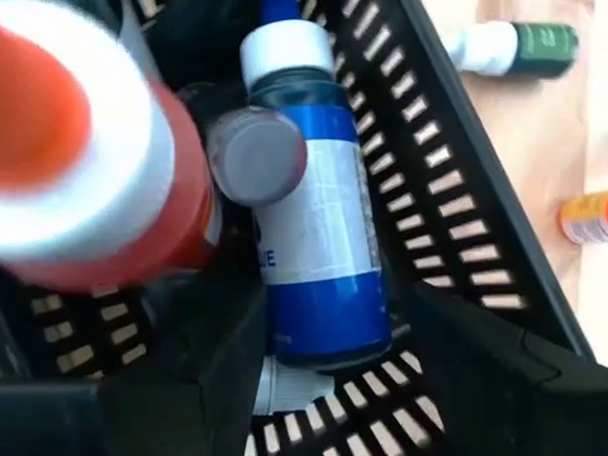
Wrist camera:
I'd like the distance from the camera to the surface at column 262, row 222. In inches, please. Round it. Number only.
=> 4
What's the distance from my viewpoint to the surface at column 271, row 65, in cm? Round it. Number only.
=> 11
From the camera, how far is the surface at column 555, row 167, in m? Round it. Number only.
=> 0.16
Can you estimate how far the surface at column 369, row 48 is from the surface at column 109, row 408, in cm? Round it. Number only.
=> 11
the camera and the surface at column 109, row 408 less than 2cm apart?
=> no
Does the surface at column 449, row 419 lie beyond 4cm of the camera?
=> yes
